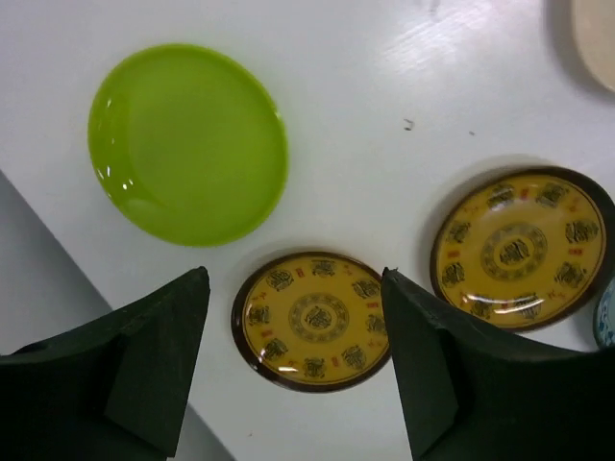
Find the distance between point (323, 408) and the camera. Answer in cm. That's 39.2 cm.
Tell me the distance from the viewpoint to point (251, 276). Answer in cm. It's about 32.9 cm away.
Work out how far point (265, 291) is from the camera's viewpoint. Answer in cm. About 33.6 cm.
Which is closer: point (120, 187), point (156, 284)? Point (120, 187) is nearer.
What's the distance from my viewpoint to point (542, 211) in cm? Approximately 30.3 cm.
